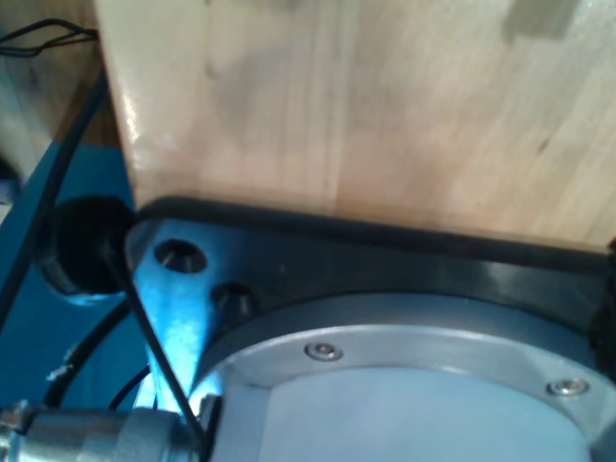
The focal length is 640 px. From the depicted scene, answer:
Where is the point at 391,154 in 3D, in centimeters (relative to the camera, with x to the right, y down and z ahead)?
(1.6, -1.5, 12.4)

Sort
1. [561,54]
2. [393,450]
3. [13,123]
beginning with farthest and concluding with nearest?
1. [13,123]
2. [393,450]
3. [561,54]

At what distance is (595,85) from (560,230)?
0.033 meters

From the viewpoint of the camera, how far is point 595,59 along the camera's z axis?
106mm

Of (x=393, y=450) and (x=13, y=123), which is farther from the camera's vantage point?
(x=13, y=123)

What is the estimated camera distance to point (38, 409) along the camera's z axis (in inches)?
6.29

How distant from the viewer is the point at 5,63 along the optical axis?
3.407 feet

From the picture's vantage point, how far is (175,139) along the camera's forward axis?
13.0cm

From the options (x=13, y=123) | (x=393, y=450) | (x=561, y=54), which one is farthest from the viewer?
(x=13, y=123)

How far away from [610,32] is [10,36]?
104.8 centimetres

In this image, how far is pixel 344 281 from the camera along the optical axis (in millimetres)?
140

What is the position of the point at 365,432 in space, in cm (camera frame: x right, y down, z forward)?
(1.2, 4.1, 13.1)

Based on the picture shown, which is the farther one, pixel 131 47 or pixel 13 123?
pixel 13 123

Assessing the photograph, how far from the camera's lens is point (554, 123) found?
11.5 centimetres

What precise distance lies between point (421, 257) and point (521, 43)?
0.047 metres

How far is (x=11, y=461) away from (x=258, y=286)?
0.229 feet

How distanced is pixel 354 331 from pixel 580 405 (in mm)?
56

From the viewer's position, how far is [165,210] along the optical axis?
0.140 meters

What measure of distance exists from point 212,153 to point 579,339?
8.6 cm

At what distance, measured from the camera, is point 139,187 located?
141 mm

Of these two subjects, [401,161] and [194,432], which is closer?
[401,161]

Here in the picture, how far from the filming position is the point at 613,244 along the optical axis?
12.9cm

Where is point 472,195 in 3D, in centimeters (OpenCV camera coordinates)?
(3.3, -0.7, 12.9)
